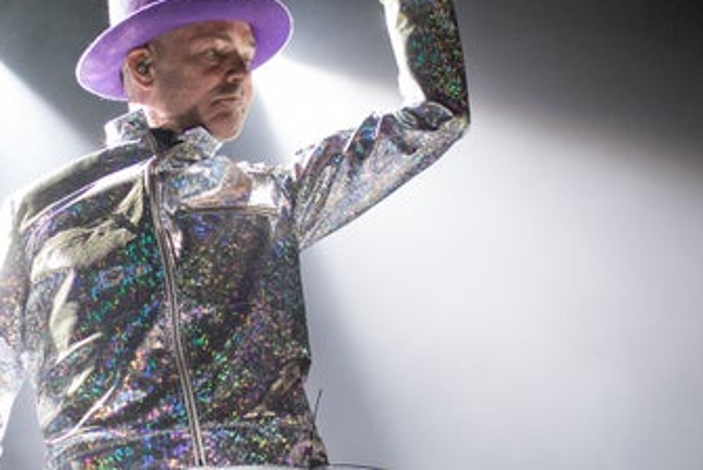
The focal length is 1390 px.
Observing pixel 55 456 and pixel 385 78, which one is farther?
pixel 385 78

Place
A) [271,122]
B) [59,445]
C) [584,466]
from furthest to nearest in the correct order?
[271,122] → [584,466] → [59,445]

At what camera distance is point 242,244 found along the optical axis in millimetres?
2235

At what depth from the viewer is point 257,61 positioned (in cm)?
278

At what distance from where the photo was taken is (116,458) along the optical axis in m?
1.99

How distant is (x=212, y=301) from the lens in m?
2.15

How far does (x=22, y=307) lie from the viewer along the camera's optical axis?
2.27m

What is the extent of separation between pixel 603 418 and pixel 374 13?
2665 mm

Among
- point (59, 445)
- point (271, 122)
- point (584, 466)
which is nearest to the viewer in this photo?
point (59, 445)

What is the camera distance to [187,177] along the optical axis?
90.5 inches

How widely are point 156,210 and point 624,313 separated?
16.8ft

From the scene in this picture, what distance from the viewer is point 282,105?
8190 millimetres

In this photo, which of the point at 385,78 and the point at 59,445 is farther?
the point at 385,78

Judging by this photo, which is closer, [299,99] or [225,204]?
[225,204]

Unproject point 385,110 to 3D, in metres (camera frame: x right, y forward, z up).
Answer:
(0.06, 2.51, 0.22)

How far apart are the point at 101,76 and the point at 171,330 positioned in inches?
29.2

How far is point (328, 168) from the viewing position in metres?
2.42

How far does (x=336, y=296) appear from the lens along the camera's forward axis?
7.89 m

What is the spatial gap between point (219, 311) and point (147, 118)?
523 mm

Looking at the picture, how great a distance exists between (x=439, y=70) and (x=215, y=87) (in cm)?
40

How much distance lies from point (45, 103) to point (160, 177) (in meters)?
6.01

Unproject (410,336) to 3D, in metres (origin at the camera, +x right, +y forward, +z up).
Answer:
(0.33, 7.66, -0.56)

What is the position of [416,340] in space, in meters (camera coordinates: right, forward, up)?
(0.36, 7.64, -0.58)
